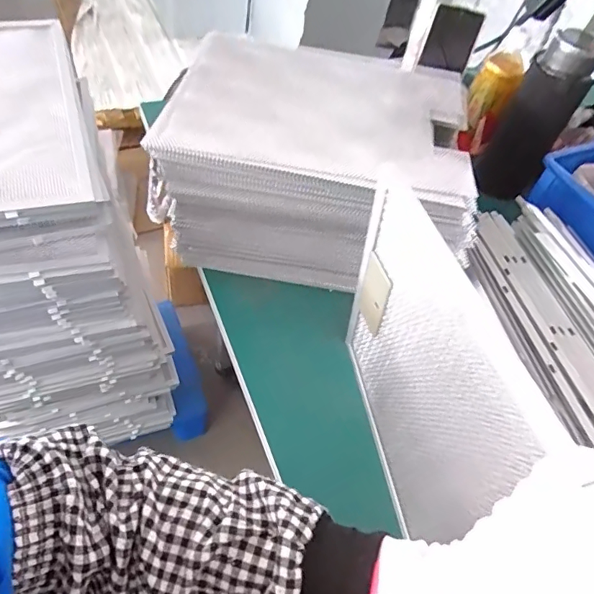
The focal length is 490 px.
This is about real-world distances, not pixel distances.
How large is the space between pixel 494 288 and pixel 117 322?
47.8 cm

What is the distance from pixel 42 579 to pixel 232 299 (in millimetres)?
446

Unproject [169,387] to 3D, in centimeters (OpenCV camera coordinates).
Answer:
(-23.8, 17.0, 89.4)

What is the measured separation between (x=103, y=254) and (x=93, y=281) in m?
0.033

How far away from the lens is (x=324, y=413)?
28.17 inches

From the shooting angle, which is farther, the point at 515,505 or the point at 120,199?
the point at 120,199

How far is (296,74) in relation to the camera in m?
0.629

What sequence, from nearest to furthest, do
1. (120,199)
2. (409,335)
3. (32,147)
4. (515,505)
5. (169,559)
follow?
(515,505), (169,559), (409,335), (32,147), (120,199)

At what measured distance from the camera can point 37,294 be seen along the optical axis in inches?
20.54

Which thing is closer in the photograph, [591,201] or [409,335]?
[409,335]

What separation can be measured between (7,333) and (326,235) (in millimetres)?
405

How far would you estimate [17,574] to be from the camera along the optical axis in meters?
0.247

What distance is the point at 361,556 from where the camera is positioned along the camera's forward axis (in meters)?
0.267

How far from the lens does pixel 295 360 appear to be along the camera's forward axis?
712mm

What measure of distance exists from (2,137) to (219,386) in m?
0.997

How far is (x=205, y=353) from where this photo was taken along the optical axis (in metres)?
1.484

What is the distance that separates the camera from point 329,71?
0.650 metres

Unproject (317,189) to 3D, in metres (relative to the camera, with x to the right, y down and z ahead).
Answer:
(0.020, -0.114, 0.531)

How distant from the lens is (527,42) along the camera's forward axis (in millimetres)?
718

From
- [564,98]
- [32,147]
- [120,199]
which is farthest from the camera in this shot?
[120,199]

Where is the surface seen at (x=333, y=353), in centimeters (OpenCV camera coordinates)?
(4.9, 7.9, 68.6)

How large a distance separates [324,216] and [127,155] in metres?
2.295

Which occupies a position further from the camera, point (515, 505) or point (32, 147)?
point (32, 147)
